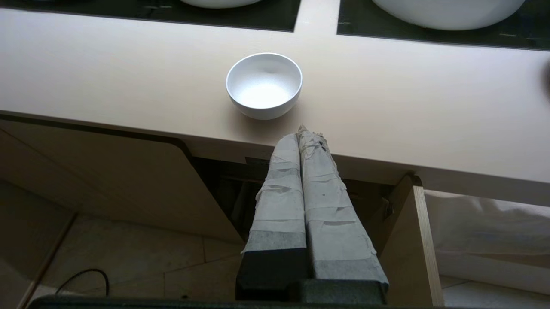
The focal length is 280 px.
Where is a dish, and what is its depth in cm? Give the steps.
Location: (264, 85)
Edge pixels: (228, 93), (302, 78)
Size in the image = √((302 − 228)² + (93 − 78)²) = 76 px
Physical size ≈ 11.3 cm
Depth = focal length × physical size ÷ size in the image = 280 × 11.3 ÷ 76 = 41.6 cm
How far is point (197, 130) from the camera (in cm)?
44.3
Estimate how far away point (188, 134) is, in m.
0.44
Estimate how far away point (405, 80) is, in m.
0.48
